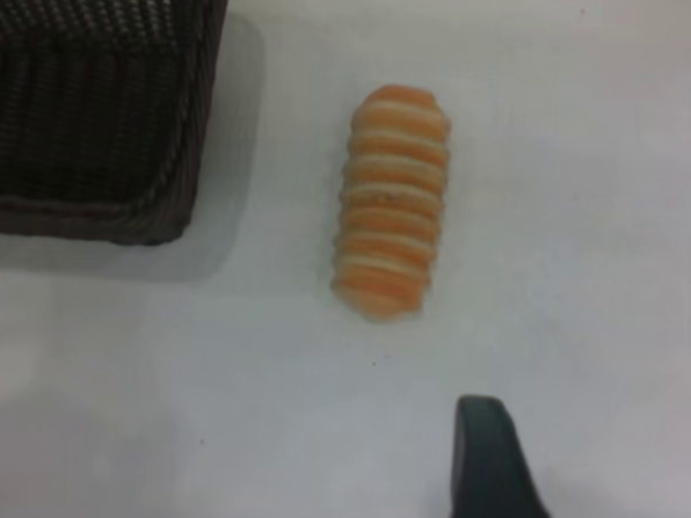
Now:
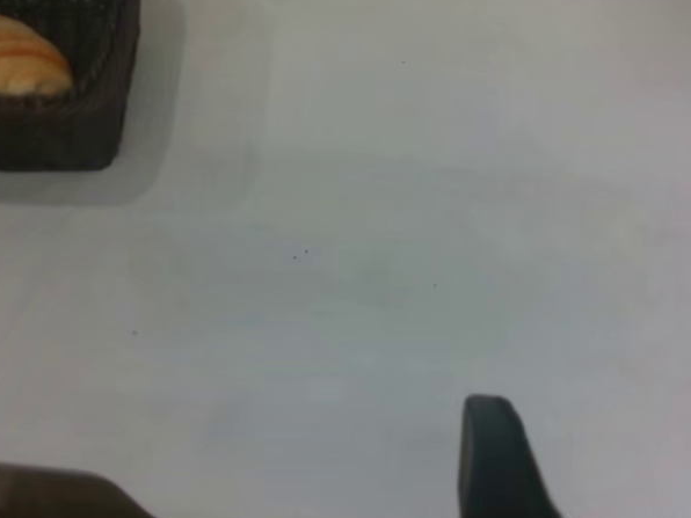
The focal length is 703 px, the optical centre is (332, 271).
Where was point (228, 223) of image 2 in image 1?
[304, 314]
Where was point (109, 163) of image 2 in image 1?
[180, 235]
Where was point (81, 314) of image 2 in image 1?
[149, 413]
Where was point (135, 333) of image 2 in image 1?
[203, 438]
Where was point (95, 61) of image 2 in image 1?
[165, 161]
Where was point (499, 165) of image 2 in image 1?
[613, 258]
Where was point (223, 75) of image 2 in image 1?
[303, 132]
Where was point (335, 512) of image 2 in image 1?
out of view
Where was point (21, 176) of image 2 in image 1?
[89, 248]
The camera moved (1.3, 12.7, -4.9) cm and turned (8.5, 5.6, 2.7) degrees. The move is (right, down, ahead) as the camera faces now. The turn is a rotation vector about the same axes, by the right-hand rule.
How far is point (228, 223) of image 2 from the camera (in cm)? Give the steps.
Match in image 1: (304, 314)
Lens distortion: small
Without the rotation = (304, 314) rotated by (-8.5, -5.6, -2.7) degrees = (238, 424)
Disparity in y = 424 − 223 = 201 px
Pixels from centre = 424 − 271 = 153 px
Depth = (focal length × move down − pixels from centre × move ahead) / disparity = (703 × 12.7 − 153 × (-4.9)) / 201 = (8928.1 − (-749.7)) / 201 = 9677.8 / 201 = 48.1 cm
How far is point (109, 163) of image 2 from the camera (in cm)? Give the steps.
Match in image 1: (180, 235)
Lens distortion: small
Without the rotation = (180, 235) rotated by (-8.5, -5.6, -2.7) degrees = (106, 349)
Disparity in y = 349 − 163 = 186 px
Pixels from centre = 349 − 271 = 78 px
Depth = (focal length × move down − pixels from centre × move ahead) / disparity = (703 × 12.7 − 78 × (-4.9)) / 186 = (8928.1 − (-382.2)) / 186 = 9310.3 / 186 = 50.1 cm
